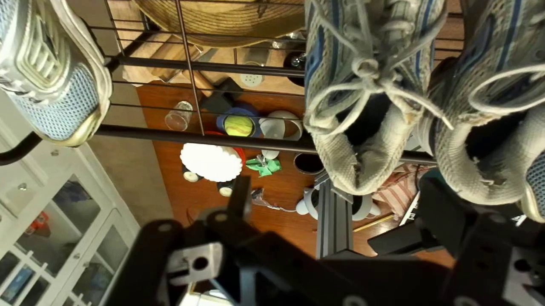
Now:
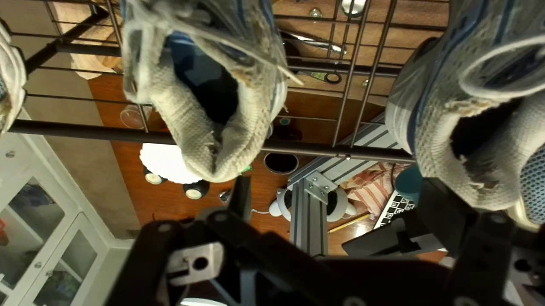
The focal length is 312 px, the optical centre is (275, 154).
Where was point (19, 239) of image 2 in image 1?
[60, 231]
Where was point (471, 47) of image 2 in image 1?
[479, 71]
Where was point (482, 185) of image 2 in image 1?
[492, 182]
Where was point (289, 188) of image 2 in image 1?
[316, 187]
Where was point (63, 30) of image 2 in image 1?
[123, 47]
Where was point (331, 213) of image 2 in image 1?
[356, 213]
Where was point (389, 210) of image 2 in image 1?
[413, 210]
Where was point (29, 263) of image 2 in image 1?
[69, 254]
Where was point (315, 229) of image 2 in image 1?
[341, 228]
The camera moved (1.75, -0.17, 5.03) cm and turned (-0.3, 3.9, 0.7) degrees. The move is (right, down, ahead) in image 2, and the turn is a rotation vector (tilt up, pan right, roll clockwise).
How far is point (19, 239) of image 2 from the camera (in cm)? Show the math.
Same point in image 1: (60, 231)
Lens distortion: small
Corrected for the turn = (60, 231) rotated by (0.3, -3.9, -0.7) degrees = (28, 236)
Shift in x = 28 - 19 = 9 px, too small to triangulate
Estimated depth: about 188.1 cm
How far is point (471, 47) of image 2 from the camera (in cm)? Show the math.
Same point in image 1: (479, 71)
Lens distortion: small
Corrected for the turn = (479, 71) rotated by (0.3, -3.9, -0.7) degrees = (449, 70)
Shift in y = 70 - 47 = 23 px
Pixels from centre = 70 - 154 = -84 px
Depth = (focal length * move down - pixels from centre * move ahead) / shift = (312 * (-0.17) - (-84) * 5.03) / 23 = (-53.04 - (-422.52)) / 23 = 369.48 / 23 = 16.1 cm
